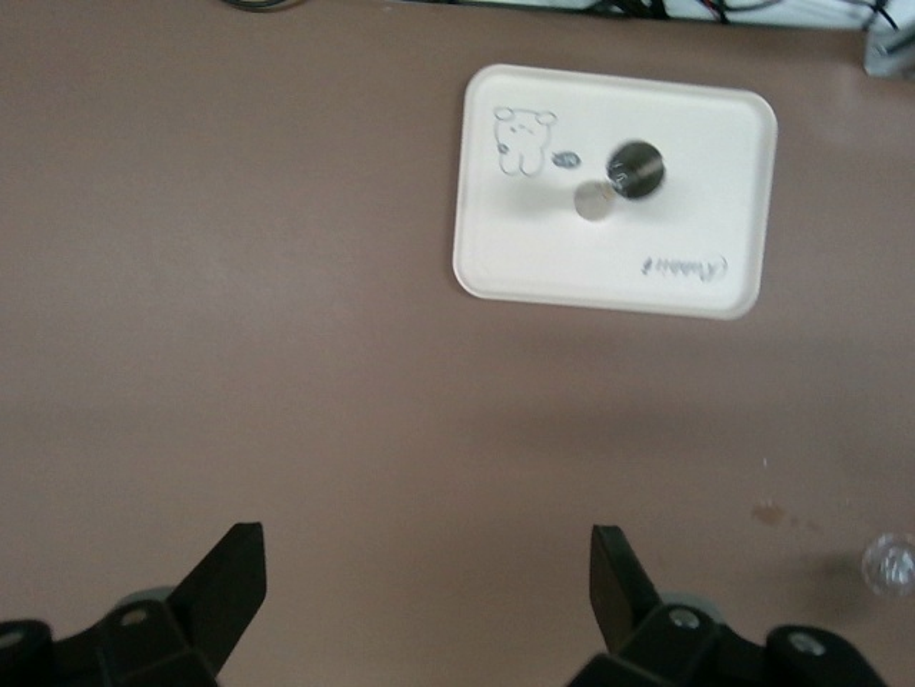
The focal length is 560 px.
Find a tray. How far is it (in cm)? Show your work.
Pixel: (572, 265)
Edge pixels: (460, 178), (769, 205)
Span in pixels = √((769 - 460)² + (205 - 178)²) = 310 px
True span ≈ 31.3 cm
Depth = focal length × true span / span in pixels = 560 × 31.3 / 310 = 56.5 cm
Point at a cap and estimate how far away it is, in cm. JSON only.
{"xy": [635, 169], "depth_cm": 42.8}
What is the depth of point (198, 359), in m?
0.534
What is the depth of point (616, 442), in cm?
56.6
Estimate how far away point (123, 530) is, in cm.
54.2
